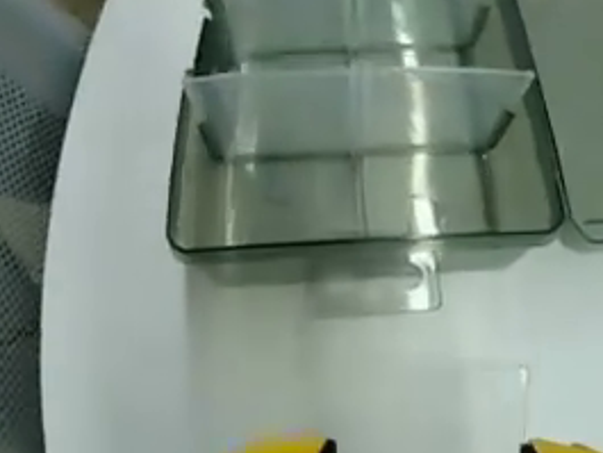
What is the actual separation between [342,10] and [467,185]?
3.49 inches

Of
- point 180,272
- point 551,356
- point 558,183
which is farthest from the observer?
point 180,272

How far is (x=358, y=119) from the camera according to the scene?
16.6 cm

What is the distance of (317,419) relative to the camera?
0.512ft

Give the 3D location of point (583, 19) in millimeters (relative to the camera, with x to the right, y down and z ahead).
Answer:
(119, -94, 172)

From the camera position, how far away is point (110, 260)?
18.2cm

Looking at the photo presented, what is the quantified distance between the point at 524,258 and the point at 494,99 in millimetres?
62

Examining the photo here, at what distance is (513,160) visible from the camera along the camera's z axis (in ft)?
0.508

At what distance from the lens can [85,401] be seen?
0.542ft

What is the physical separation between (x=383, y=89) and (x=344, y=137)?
35 mm

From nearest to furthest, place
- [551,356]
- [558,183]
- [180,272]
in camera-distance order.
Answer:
[558,183], [551,356], [180,272]

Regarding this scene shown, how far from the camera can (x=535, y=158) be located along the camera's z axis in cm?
14.0

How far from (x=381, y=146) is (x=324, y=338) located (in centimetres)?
7.7

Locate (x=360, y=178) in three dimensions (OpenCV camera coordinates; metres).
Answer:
(0.022, -0.018, 0.182)

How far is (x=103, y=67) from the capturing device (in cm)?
21.6

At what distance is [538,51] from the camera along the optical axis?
6.48 inches

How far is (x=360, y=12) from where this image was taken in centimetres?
18.5

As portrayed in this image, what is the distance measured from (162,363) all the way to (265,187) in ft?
0.249

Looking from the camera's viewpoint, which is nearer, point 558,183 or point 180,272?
point 558,183

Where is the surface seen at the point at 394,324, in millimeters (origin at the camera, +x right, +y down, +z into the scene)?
(32, 34, 164)

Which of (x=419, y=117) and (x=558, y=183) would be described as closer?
(x=558, y=183)

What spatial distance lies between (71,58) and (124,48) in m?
0.034
